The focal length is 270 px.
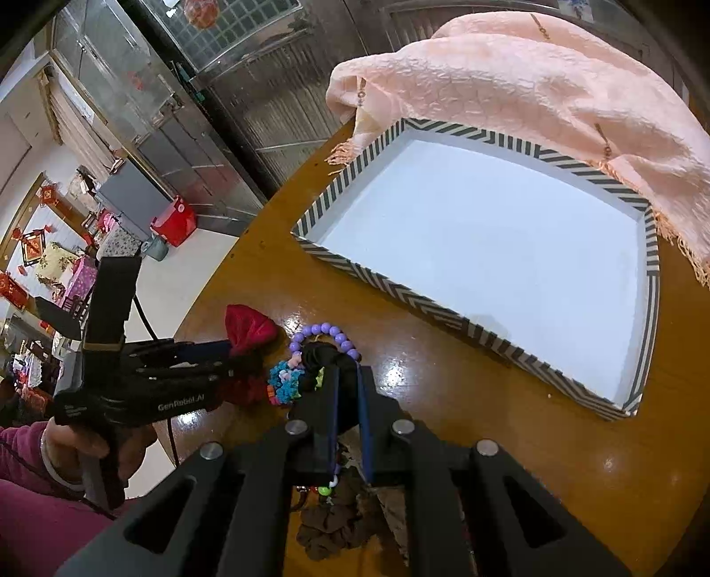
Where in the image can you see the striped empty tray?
(640, 380)

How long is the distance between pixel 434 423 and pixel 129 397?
198mm

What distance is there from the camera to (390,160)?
309 mm

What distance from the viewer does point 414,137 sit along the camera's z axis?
310mm

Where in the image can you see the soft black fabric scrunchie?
(325, 358)

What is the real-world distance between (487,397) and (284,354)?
176 millimetres

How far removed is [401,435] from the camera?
0.076 m

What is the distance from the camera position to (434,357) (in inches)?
7.65

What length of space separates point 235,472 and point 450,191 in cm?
29.5

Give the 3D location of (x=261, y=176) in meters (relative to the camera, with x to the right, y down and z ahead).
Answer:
(-0.443, -0.680, 1.298)

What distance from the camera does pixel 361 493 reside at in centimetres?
14.6

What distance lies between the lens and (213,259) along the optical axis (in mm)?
1860

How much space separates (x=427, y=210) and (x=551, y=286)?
143 millimetres

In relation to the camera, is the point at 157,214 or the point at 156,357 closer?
the point at 156,357

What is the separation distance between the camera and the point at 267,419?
218 millimetres

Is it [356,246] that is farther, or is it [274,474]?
[356,246]

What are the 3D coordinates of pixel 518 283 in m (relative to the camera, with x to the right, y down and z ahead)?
(0.143, -0.016, 0.190)

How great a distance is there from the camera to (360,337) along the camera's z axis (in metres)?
0.224

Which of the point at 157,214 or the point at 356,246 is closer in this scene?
the point at 356,246
